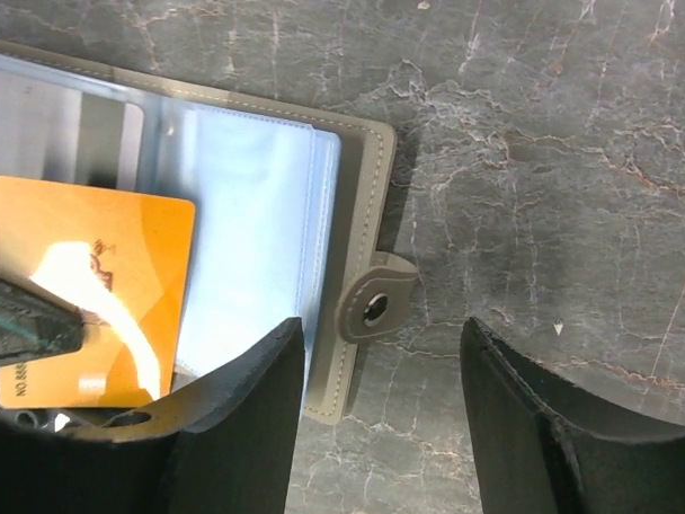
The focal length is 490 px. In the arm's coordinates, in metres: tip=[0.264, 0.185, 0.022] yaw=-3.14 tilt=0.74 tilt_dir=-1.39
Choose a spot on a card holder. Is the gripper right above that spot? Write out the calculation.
Card holder: at (367, 278)
Spot straight below the gripper: (389, 315)
Gap right in the image ≈ -0.007 m
Gap up in the image ≈ 0.013 m
Image right, in the arm's axes = (cos(yaw), sin(yaw)) = (cos(-3.14), sin(-3.14)) = (-1.000, -0.002)
Image up, in the arm's axes = (-sin(yaw), cos(yaw)) = (0.002, -1.000)
Move = gap right × image right + gap up × image up = -0.007 × (-1.000, -0.002) + 0.013 × (0.002, -1.000) = (0.007, -0.013) m
Goal = tip + move = (0.264, 0.185) + (0.007, -0.013) = (0.271, 0.172) m
Distance to move = √(0.007² + (-0.013)²) = 0.015 m
Lined up (within 0.02 m)? 0.015 < 0.02, so yes
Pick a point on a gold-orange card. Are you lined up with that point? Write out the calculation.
Gold-orange card: at (89, 242)
Spot straight below the gripper: (389, 315)
Gap right in the image ≈ -0.092 m
Gap up in the image ≈ 0.025 m
Image right, in the arm's axes = (cos(yaw), sin(yaw)) = (cos(-3.14), sin(-3.14)) = (-1.000, -0.002)
Image up, in the arm's axes = (-sin(yaw), cos(yaw)) = (0.002, -1.000)
Move = gap right × image right + gap up × image up = -0.092 × (-1.000, -0.002) + 0.025 × (0.002, -1.000) = (0.092, -0.025) m
Goal = tip + move = (0.264, 0.185) + (0.092, -0.025) = (0.356, 0.160) m
Distance to move = √(0.092² + (-0.025)²) = 0.095 m
Lined up (within 0.02 m)? 0.095 ≥ 0.02, so no
